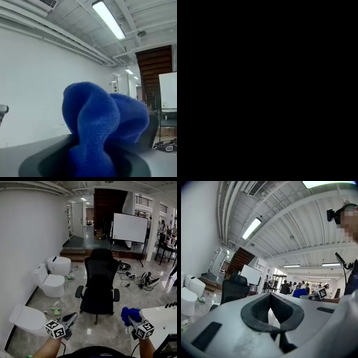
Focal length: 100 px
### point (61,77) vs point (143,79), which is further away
Farther: point (143,79)

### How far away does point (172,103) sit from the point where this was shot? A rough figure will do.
Roughly 2.0 m from the viewpoint.

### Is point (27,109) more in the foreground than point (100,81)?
Yes.

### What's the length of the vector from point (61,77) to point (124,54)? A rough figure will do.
About 2.2 m.

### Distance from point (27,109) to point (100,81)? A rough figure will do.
Just about 2.7 m.

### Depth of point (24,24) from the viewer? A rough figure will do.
About 1.6 m.

